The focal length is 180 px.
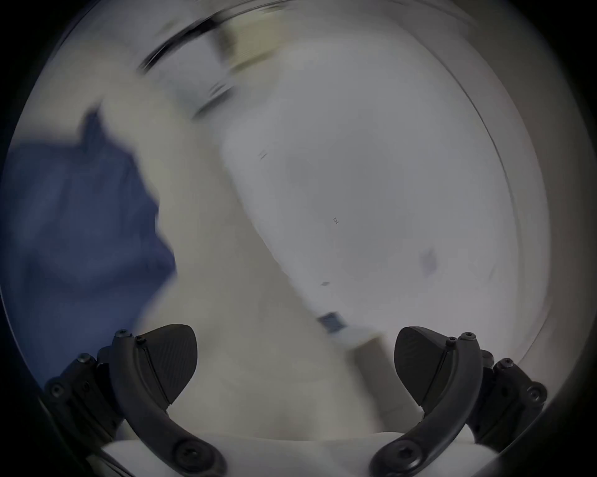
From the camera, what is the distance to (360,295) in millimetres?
1196

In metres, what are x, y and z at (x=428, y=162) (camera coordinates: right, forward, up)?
(0.983, 1.032, 0.586)

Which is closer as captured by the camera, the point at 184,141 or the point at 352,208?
the point at 184,141

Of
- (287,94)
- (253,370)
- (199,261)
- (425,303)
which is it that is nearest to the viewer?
(253,370)

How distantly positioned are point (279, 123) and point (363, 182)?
70.9 cm

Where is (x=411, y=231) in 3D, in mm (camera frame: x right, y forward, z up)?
(819, 1118, 60)

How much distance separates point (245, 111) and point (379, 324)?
194.0 centimetres

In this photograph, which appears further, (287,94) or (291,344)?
(287,94)

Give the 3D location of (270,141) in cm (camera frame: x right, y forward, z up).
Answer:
(-18.8, 107.5, 66.8)

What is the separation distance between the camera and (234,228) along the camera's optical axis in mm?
726

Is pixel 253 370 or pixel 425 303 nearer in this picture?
pixel 253 370

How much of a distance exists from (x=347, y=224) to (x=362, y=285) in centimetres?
44.9

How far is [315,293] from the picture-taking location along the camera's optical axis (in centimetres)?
120.1

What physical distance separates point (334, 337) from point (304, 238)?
83.0cm

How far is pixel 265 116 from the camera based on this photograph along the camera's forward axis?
1.051 m

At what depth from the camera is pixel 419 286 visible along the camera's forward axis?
1.173 m

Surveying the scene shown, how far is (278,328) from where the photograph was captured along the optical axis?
1.902 feet

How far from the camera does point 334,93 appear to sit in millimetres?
997

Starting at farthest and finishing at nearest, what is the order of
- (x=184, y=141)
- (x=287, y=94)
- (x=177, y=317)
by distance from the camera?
(x=287, y=94) > (x=184, y=141) > (x=177, y=317)

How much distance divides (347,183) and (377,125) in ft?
1.704

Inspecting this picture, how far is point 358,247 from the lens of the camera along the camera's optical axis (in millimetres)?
1150

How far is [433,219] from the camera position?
109.6cm

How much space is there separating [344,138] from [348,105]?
0.964ft
